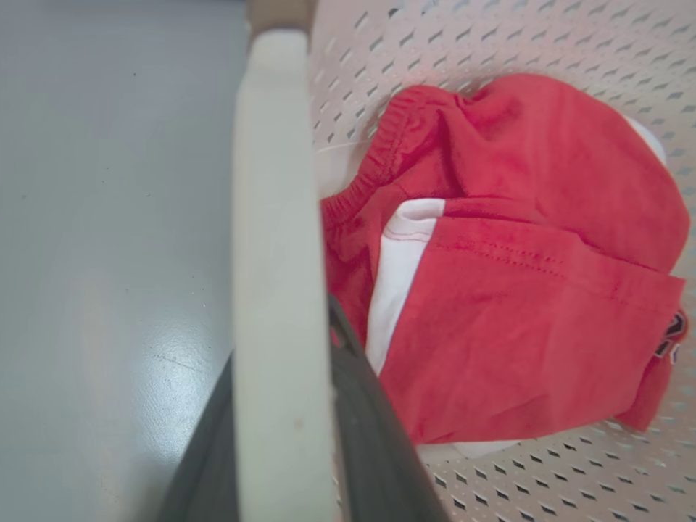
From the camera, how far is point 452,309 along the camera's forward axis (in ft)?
0.50

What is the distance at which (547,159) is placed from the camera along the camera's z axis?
16.9 cm

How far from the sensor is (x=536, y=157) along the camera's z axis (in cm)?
16.3

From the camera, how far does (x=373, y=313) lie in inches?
6.03

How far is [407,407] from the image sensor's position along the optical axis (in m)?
0.15

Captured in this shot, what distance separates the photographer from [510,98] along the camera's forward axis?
15.8cm

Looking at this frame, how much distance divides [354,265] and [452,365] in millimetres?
59

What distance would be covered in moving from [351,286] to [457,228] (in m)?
0.05

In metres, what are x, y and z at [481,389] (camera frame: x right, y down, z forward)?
(0.054, 0.053, 0.154)

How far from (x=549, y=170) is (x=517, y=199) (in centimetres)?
3.3

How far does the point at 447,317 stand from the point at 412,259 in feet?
0.09

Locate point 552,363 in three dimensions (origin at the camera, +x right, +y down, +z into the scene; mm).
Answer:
(85, 43, 158)

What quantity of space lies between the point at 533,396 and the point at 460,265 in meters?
0.07

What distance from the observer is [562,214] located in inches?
7.04

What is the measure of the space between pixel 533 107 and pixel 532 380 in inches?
4.56

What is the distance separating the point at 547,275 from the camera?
15.3 cm

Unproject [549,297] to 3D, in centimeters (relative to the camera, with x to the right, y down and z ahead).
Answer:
(8.1, 1.5, 15.3)

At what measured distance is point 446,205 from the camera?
149mm
